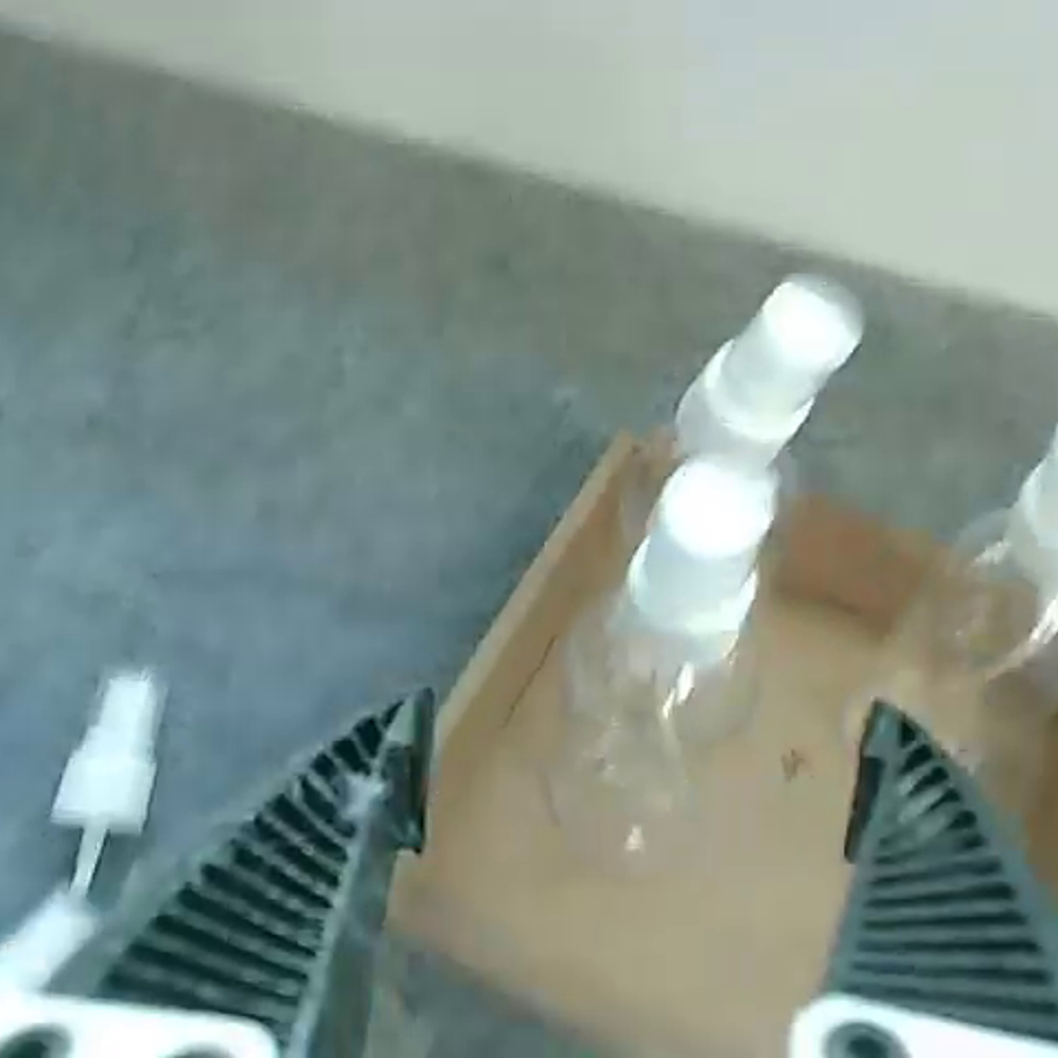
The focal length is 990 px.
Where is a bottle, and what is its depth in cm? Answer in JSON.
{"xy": [664, 655], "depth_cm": 18.2}
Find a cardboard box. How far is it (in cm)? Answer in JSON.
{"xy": [697, 957], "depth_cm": 25.2}
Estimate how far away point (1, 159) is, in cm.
43.1
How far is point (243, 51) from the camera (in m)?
0.452
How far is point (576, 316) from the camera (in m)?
0.383
